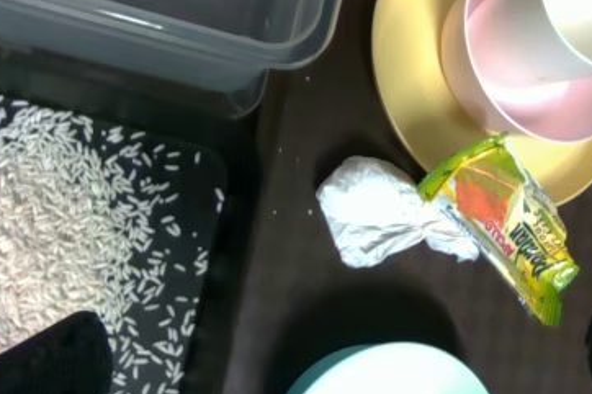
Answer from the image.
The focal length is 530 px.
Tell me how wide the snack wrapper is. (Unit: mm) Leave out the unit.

47

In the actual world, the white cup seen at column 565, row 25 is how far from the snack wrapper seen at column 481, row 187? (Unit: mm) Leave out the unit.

91

